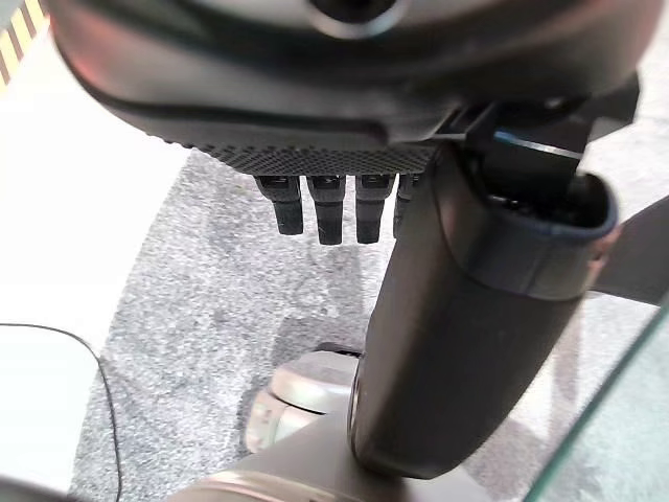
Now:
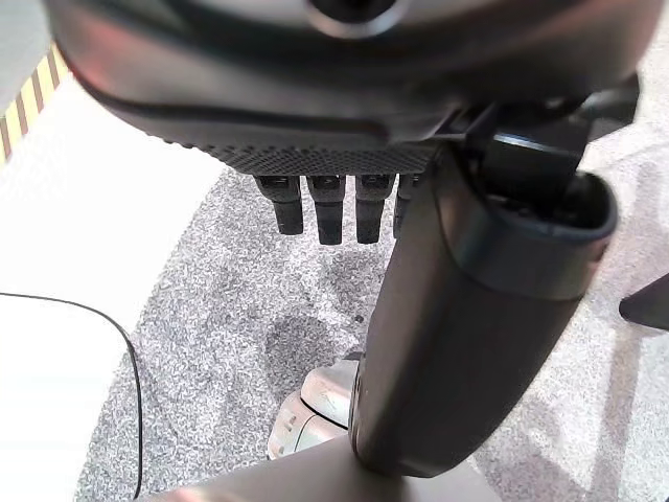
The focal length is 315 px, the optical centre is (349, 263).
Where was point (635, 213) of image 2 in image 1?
hidden
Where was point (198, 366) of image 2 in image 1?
[171, 374]
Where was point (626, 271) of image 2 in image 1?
hidden
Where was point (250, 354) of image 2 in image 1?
[222, 356]
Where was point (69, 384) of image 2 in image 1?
[46, 406]
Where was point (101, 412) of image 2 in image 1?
[82, 429]
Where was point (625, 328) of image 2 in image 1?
hidden
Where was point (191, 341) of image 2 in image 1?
[162, 351]
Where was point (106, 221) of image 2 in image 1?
[61, 241]
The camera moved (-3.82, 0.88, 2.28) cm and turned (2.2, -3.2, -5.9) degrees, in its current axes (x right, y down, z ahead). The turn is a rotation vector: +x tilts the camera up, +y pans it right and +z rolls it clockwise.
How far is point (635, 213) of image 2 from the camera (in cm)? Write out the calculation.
Match in image 1: hidden, so can't triangulate
Estimated depth ~ 51.0 cm
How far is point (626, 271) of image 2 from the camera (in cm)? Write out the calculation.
Match in image 1: hidden, so can't triangulate
Estimated depth ~ 50.3 cm
